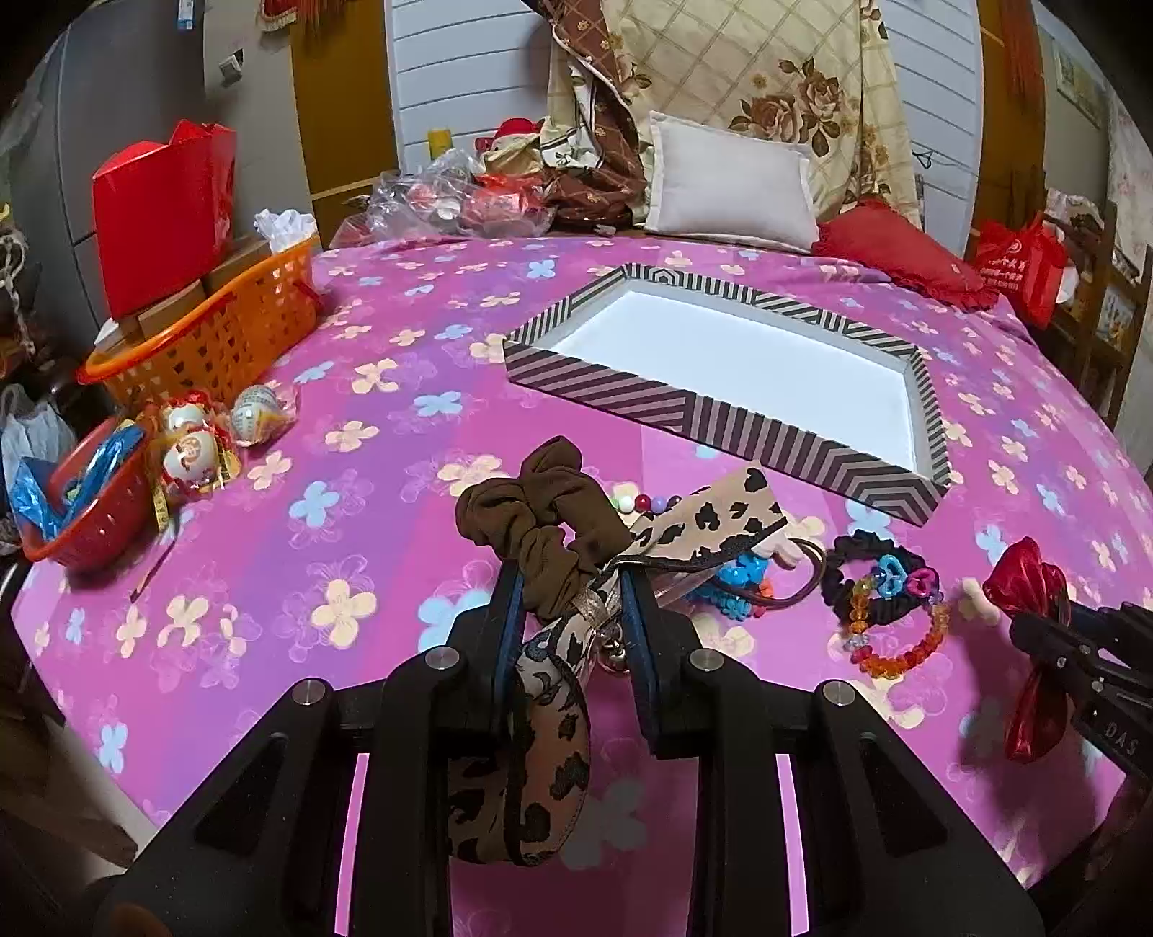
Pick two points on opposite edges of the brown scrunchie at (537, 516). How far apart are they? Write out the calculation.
Real span ~ 3.7 cm
Opposite edges: (502, 560), (605, 494)
Apparent span = sqrt((605 - 502)**2 + (560 - 494)**2) = 122 px
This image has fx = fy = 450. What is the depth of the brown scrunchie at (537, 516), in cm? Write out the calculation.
Depth = focal length * real span / apparent span = 450 * 3.7 / 122 = 13.6 cm
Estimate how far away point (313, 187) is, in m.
1.010
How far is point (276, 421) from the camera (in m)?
0.301
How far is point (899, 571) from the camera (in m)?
0.187
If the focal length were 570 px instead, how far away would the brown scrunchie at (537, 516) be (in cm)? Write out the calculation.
Depth = focal length * real span / apparent span = 570 * 3.7 / 122 = 17.3 cm
